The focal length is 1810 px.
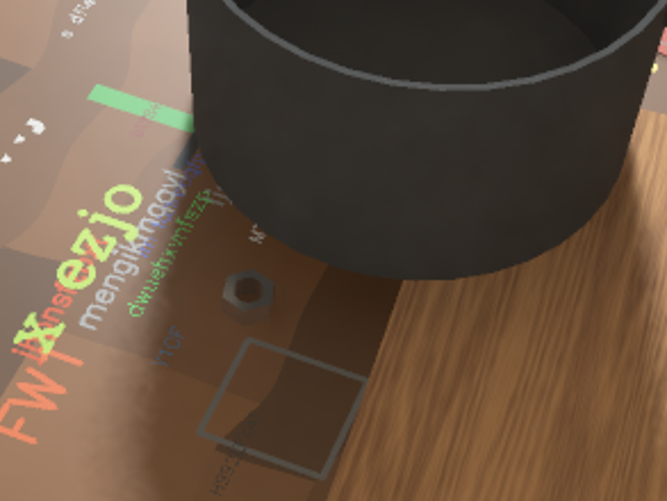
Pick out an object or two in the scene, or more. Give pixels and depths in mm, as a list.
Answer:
- nut (249,285): 740 mm

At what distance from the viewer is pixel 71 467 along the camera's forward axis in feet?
2.252

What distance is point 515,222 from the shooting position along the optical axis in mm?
732

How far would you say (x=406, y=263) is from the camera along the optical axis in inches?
29.20

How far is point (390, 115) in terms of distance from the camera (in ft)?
2.207

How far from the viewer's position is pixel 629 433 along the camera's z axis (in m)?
0.708
